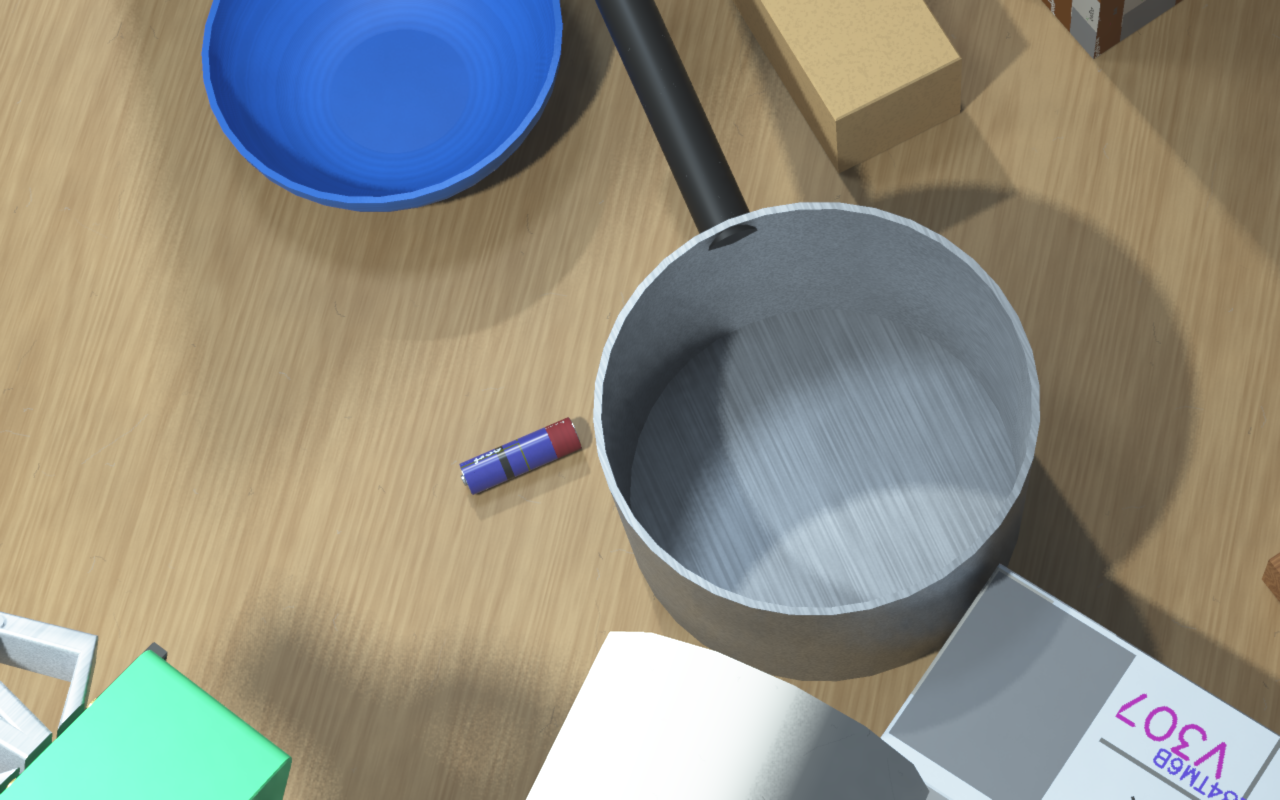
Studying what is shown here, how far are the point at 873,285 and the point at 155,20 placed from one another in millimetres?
360

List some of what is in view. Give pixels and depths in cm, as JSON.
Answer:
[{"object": "bowl", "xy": [379, 92], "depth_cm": 121.5}]

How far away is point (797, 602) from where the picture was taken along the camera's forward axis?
110.8 centimetres

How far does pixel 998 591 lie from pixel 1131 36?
28.8cm

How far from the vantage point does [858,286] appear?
3.710 feet

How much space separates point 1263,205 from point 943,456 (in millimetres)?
178

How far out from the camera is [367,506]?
1.15m

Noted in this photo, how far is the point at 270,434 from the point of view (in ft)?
3.81

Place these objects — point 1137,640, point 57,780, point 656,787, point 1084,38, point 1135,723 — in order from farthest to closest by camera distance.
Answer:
point 1084,38 → point 1137,640 → point 1135,723 → point 57,780 → point 656,787

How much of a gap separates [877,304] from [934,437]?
61 millimetres

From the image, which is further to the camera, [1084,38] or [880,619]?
[1084,38]

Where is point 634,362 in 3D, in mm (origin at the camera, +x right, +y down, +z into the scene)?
(-2, -15, 1096)

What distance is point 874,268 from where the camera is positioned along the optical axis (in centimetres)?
111.2

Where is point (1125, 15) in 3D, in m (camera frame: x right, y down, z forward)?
(0.208, -0.165, 1.175)

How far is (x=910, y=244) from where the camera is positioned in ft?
3.54

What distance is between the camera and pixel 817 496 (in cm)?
112.4

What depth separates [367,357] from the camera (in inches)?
46.10

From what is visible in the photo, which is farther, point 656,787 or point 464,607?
point 464,607
